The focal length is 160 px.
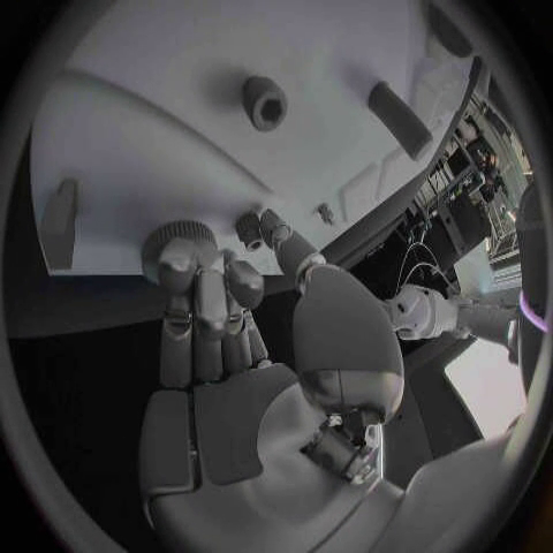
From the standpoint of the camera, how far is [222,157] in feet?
0.232

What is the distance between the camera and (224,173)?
0.079 meters

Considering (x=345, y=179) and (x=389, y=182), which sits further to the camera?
(x=389, y=182)

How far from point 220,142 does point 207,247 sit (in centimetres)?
6.5

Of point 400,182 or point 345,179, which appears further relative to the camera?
point 400,182

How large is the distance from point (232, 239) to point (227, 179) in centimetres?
5.8

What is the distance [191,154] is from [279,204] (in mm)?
82

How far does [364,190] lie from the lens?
16.8 cm

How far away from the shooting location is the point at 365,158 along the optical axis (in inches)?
4.61

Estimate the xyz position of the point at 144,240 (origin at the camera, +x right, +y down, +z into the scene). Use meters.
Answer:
(-0.086, -0.019, 0.082)

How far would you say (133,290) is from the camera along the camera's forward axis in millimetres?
119

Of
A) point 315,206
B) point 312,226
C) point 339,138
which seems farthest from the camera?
point 312,226

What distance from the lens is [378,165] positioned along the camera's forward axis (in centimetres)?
13.3

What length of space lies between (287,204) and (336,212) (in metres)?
0.103

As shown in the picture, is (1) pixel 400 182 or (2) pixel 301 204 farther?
(1) pixel 400 182

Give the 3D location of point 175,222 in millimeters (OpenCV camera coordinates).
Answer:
(-63, -28, 87)

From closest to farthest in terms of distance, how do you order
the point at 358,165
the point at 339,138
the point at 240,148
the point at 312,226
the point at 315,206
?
the point at 240,148, the point at 339,138, the point at 358,165, the point at 315,206, the point at 312,226

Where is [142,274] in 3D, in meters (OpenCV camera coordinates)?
(-0.110, -0.001, 0.105)

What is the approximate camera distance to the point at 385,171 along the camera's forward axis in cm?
14.9

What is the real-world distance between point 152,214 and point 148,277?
43mm

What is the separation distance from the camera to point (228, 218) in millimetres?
113

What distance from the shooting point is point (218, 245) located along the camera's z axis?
0.446 ft

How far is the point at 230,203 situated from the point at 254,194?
0.017 metres
